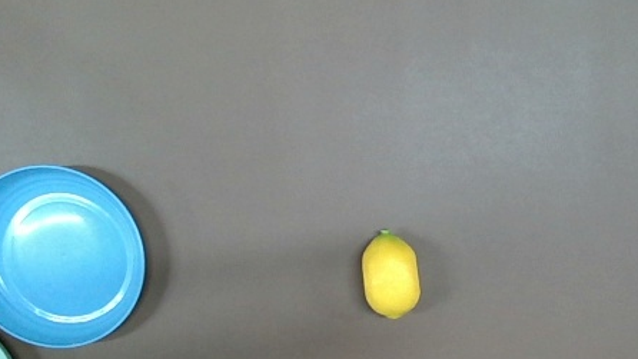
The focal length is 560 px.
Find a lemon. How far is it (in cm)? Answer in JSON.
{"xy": [389, 261], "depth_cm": 54.9}
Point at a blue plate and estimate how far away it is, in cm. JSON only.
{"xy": [49, 242], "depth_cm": 59.7}
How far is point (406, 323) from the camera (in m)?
0.62
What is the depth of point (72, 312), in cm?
60.8
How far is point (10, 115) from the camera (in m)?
0.59
